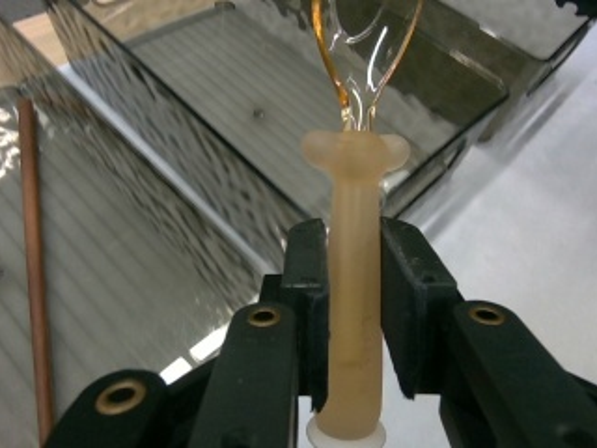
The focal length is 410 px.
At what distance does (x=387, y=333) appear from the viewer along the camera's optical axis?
0.082m

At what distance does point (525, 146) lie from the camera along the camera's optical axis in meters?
0.314

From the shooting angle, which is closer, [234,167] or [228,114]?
[234,167]

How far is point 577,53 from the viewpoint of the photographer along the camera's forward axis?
39.5cm

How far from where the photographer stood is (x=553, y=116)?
0.337 metres

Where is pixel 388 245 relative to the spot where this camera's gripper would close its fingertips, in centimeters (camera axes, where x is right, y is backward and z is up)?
(0.4, 3.0, 0.3)

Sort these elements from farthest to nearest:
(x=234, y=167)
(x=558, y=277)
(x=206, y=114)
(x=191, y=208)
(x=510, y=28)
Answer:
1. (x=510, y=28)
2. (x=206, y=114)
3. (x=558, y=277)
4. (x=234, y=167)
5. (x=191, y=208)

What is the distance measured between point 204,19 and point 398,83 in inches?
7.22

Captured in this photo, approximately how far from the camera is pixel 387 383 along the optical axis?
20.9cm

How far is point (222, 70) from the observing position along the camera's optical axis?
318 mm

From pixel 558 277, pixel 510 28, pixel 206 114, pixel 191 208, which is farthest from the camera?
pixel 510 28

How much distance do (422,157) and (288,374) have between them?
0.265 metres

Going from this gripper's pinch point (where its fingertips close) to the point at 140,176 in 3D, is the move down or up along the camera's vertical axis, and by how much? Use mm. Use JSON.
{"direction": "up", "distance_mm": 30}

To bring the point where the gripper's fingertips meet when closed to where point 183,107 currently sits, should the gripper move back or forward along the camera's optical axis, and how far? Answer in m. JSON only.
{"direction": "forward", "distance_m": 0.080}

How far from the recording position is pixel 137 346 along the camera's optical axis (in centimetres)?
20.5

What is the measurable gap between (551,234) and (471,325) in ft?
0.839

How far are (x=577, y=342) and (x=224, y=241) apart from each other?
0.216 m

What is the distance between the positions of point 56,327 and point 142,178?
8.8 centimetres

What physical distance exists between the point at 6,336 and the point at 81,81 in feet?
0.604

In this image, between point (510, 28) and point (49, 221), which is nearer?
point (49, 221)

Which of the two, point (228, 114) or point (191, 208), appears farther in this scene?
point (228, 114)

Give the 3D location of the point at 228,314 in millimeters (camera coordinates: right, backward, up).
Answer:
(-37, -218, -48)

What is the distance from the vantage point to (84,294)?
216 mm

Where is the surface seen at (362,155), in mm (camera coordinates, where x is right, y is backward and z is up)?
(13, -80, 14)

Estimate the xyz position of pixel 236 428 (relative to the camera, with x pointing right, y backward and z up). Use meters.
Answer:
(-0.007, -0.048, -0.024)

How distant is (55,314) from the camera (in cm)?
21.0

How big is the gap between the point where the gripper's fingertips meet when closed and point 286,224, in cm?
7.5
